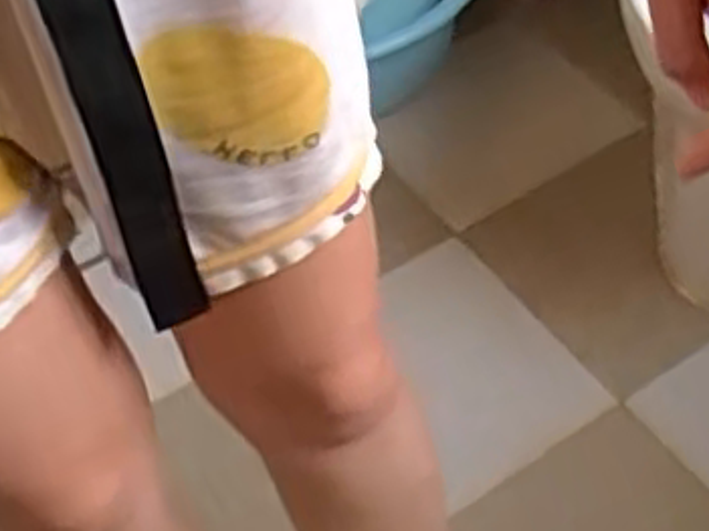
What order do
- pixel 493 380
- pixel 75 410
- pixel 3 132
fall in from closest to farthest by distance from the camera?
1. pixel 3 132
2. pixel 75 410
3. pixel 493 380

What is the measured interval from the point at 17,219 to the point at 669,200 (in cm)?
91.1

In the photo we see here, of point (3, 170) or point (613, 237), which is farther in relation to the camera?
point (613, 237)

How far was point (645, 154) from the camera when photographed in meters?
1.45

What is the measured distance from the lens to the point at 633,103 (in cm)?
149.1

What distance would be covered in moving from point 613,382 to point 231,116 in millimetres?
826

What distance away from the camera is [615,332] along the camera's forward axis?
53.39 inches

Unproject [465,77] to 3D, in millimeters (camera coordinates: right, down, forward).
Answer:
(148, -250, 1599)

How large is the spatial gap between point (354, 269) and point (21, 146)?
20.6 cm

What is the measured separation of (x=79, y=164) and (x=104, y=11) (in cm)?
9.6

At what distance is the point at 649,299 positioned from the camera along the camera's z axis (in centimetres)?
134.2

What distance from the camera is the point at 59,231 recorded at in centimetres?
65.3

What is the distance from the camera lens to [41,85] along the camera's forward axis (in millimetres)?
560

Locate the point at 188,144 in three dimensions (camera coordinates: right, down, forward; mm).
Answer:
(-80, -61, 611)

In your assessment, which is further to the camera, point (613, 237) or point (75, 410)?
point (613, 237)

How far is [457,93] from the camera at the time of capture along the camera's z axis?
159.0cm

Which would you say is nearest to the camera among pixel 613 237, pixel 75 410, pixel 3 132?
pixel 3 132

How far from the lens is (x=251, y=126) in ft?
2.00

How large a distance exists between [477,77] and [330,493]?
89.2cm

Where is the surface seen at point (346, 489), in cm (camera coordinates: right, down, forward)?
(-0.3, 14.4, 81.7)

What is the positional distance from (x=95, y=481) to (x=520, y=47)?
1039 millimetres

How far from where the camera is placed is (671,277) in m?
1.33

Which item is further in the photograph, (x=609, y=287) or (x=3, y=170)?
(x=609, y=287)
